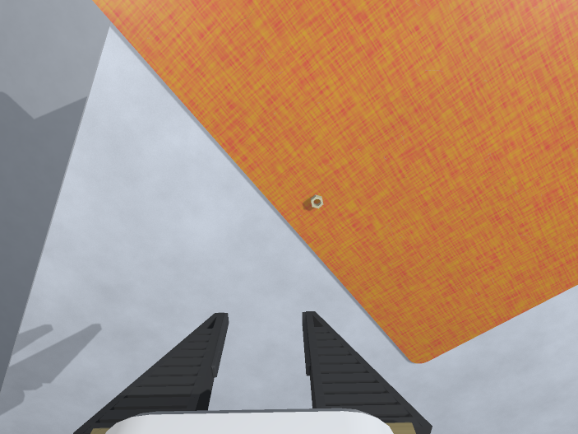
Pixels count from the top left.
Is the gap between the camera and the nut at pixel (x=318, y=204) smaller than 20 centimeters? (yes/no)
No
